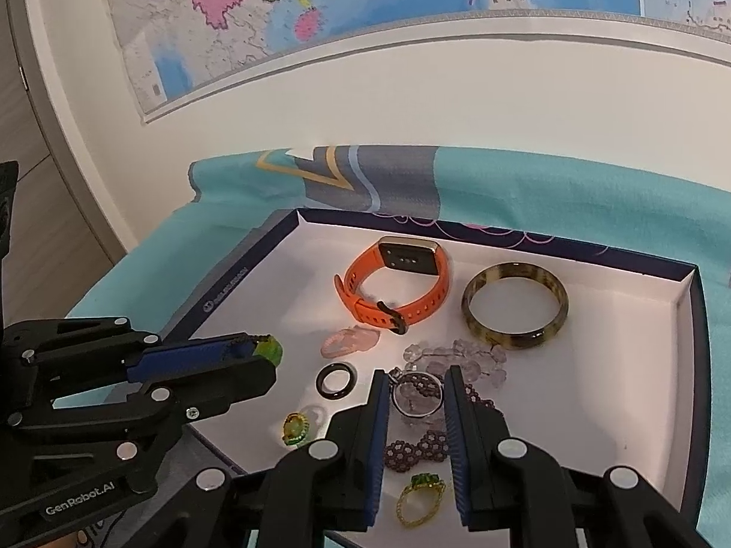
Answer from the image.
The width across the orange watch near (413, 255) works out to 6.7 cm.
